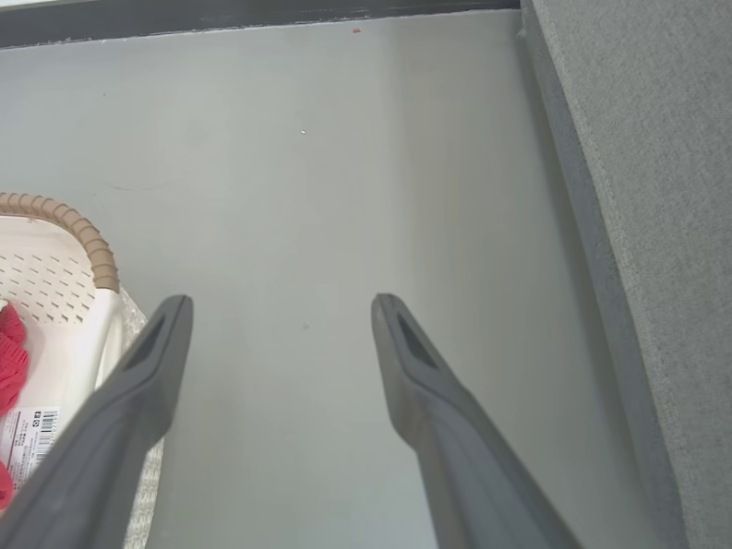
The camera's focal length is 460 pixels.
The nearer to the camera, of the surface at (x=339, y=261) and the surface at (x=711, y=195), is the surface at (x=711, y=195).
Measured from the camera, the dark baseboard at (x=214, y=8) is 48 cm away.
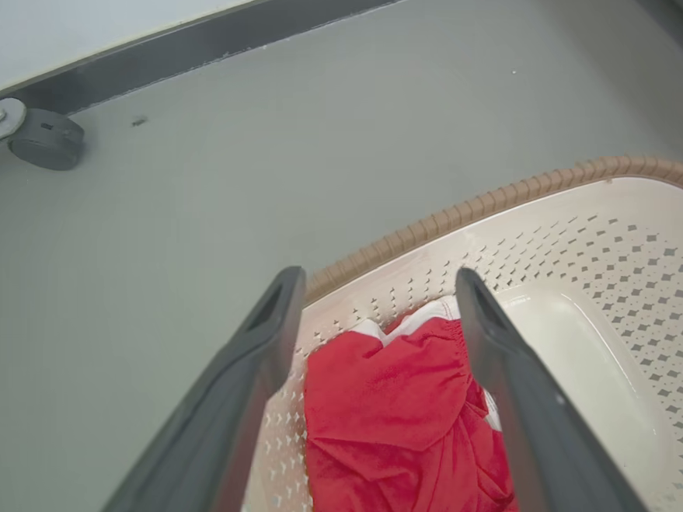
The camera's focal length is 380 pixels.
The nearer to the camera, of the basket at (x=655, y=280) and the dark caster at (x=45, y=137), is the basket.
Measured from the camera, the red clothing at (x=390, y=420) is 24 cm away.
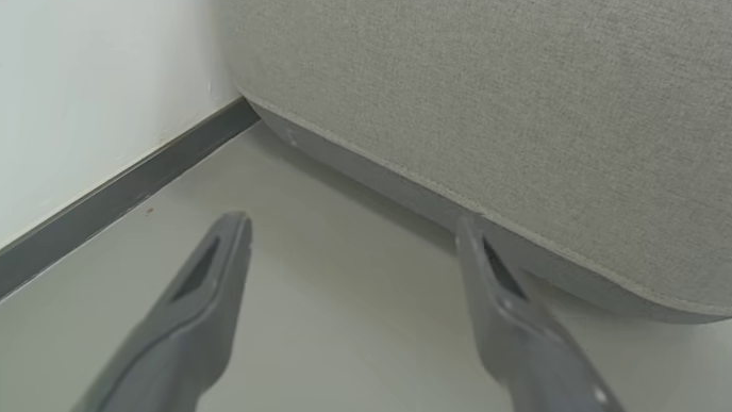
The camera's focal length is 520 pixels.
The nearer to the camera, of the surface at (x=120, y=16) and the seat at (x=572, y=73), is the seat at (x=572, y=73).
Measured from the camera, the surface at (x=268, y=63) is 50 cm away.
